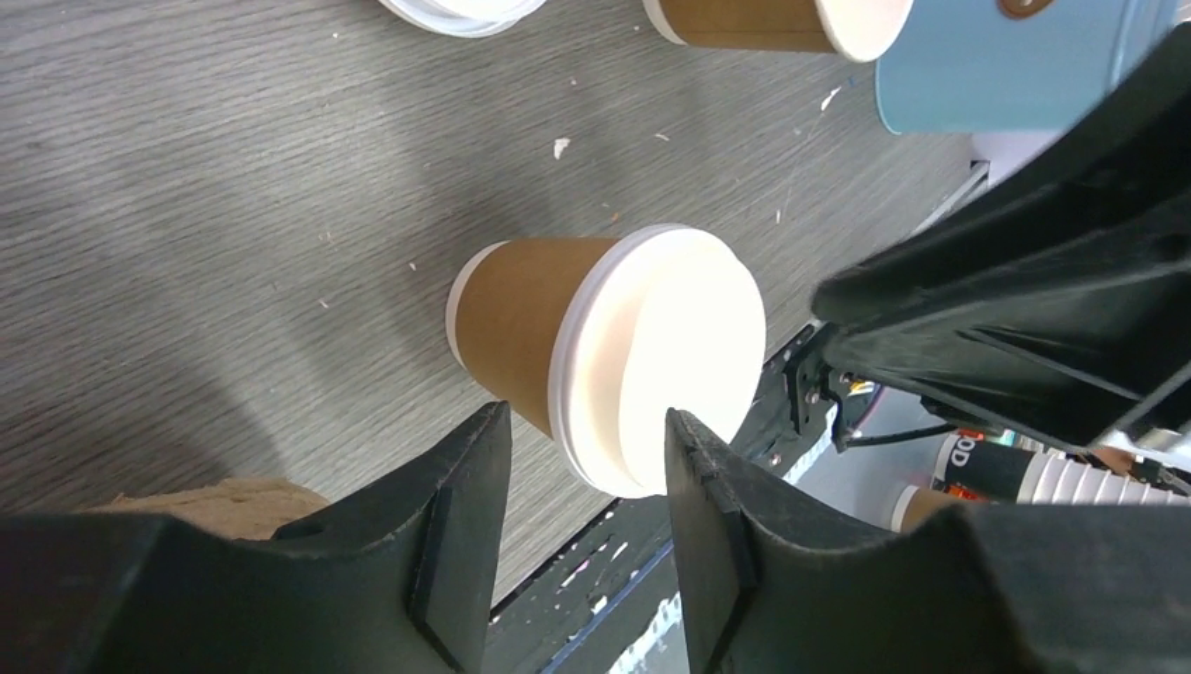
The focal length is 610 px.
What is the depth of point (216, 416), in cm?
19.2
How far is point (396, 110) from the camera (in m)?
0.208
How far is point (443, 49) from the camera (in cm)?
21.3
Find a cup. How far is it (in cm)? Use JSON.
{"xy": [606, 329], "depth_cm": 16.6}
